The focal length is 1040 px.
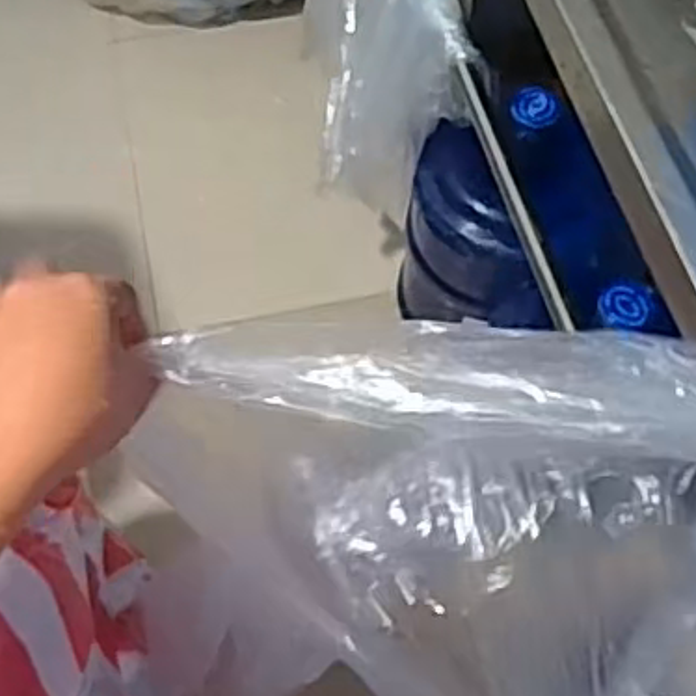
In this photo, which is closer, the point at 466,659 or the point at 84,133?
the point at 466,659

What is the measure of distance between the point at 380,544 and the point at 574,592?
9.4 centimetres

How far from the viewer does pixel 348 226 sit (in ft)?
5.441

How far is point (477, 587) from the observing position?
0.486 meters

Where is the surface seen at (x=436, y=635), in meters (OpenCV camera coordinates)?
(0.042, 0.135, 0.497)

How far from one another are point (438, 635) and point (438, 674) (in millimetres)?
24

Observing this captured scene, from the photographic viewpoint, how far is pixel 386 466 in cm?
50.6

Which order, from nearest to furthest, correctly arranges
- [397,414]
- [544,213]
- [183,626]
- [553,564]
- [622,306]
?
[397,414], [553,564], [183,626], [622,306], [544,213]

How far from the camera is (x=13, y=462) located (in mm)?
368

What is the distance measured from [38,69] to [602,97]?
130.9cm

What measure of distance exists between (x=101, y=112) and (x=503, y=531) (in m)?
1.467

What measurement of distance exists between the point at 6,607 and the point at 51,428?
253mm

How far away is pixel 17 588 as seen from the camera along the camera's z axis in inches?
23.49

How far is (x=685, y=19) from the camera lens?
2.406 feet

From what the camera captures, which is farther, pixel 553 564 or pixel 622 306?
pixel 622 306

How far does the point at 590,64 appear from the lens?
0.713 meters

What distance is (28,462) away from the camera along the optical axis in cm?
37.2

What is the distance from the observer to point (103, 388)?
1.315ft

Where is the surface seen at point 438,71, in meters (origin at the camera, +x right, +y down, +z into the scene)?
(0.099, -0.304, 1.135)

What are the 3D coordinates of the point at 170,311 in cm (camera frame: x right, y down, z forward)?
(-28.4, -5.8, 166.8)

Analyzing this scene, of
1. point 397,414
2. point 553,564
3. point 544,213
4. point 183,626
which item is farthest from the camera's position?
point 544,213

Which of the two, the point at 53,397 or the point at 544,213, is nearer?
the point at 53,397

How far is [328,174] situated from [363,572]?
90.4cm
